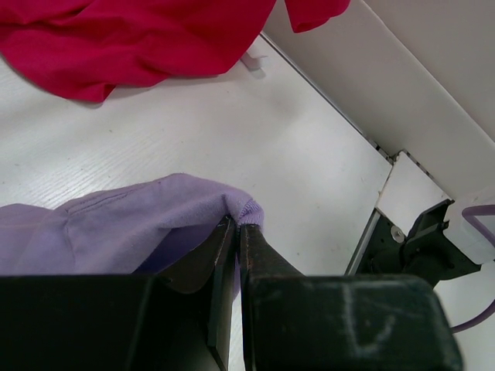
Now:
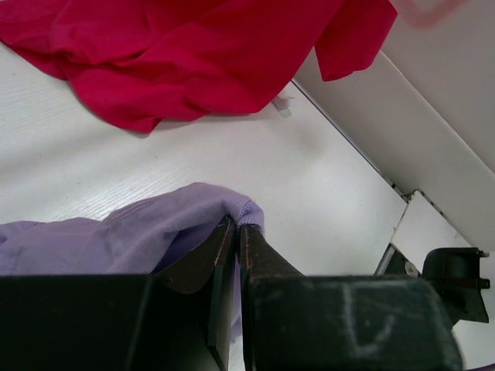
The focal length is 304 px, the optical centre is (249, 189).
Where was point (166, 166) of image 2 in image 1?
[123, 140]
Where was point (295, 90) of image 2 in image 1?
[269, 48]
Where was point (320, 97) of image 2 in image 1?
[297, 54]
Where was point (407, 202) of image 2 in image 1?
[393, 164]
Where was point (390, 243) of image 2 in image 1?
[376, 208]
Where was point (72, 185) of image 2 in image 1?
[9, 167]
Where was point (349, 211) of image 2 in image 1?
[332, 177]
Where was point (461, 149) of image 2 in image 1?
[447, 104]
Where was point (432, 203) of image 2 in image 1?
[418, 164]
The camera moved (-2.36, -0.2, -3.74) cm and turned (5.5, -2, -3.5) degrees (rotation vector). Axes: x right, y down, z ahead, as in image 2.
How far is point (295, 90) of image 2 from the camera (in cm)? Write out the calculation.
In image 1: (269, 48)
Lens distortion: small
Corrected for the turn = (269, 48) rotated by (-5.5, 2, 3.5) degrees = (286, 83)
Shift in x = 286 − 295 = -9 px, too small to triangulate
Depth ≈ 63.1 cm
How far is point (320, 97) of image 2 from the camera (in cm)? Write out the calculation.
In image 1: (297, 54)
Lens distortion: small
Corrected for the turn = (297, 54) rotated by (-5.5, 2, 3.5) degrees = (313, 90)
Shift in x = 313 − 320 = -7 px, too small to triangulate
Depth ≈ 68.4 cm
